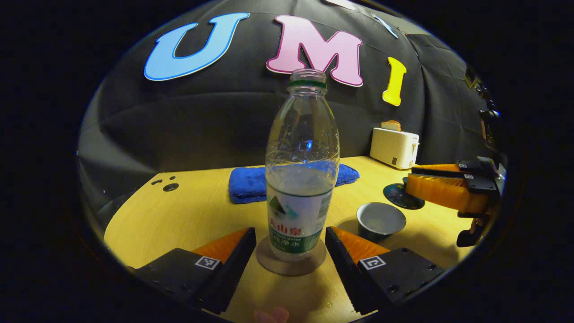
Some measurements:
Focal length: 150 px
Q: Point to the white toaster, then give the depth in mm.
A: x=394, y=147, 435 mm
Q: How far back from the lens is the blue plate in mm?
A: not visible
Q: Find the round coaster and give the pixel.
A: x=290, y=264
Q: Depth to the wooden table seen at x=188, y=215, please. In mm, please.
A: 211
